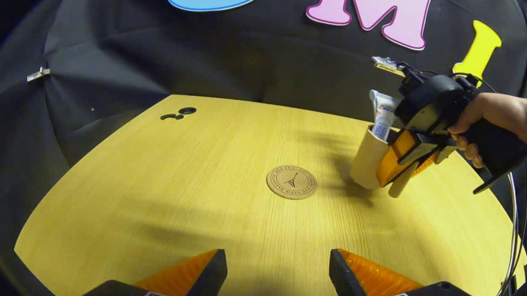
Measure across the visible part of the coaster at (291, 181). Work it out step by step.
True size: about 9.4 cm
Opposite edges: (266, 177), (317, 187)
Size in the image = sqrt((317 - 266)^2 + (187 - 177)^2) = 52 px
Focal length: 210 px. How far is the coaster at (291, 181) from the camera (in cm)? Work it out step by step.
Distance from the camera = focal length * true size / size in the image = 210 * 9.4 / 52 = 38.0 cm
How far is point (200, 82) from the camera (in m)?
0.59
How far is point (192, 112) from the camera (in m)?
0.55
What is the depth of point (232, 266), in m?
0.23
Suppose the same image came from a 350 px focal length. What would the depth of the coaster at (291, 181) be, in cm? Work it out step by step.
Distance from the camera = focal length * true size / size in the image = 350 * 9.4 / 52 = 63.3 cm
